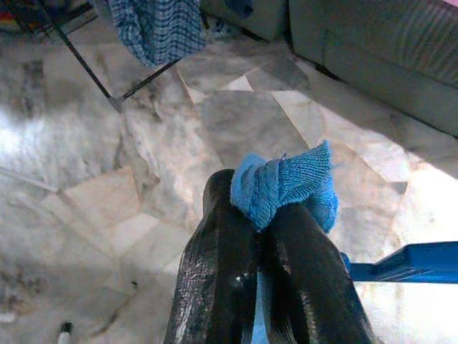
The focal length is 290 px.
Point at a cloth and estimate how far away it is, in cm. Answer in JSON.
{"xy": [161, 31], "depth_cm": 61.7}
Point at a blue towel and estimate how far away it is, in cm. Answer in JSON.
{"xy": [262, 186], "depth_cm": 7.0}
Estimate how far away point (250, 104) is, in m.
1.043
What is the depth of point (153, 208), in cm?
86.3
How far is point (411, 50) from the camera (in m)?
0.753
